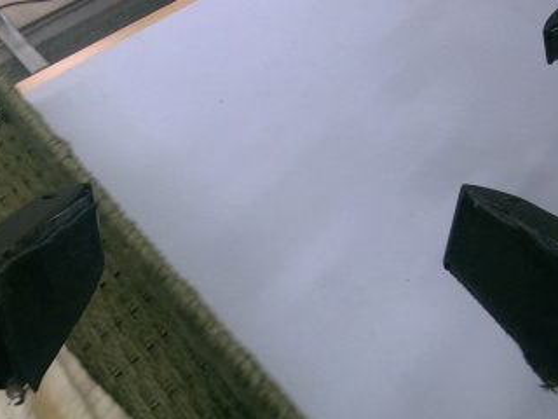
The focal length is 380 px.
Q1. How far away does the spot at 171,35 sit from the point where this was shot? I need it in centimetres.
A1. 35.5

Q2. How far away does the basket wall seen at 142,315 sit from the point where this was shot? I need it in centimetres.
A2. 21.6

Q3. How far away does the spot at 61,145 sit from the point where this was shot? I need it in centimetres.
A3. 13.5

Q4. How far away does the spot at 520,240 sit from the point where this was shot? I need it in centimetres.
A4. 7.5

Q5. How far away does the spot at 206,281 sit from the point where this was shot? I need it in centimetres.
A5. 23.4

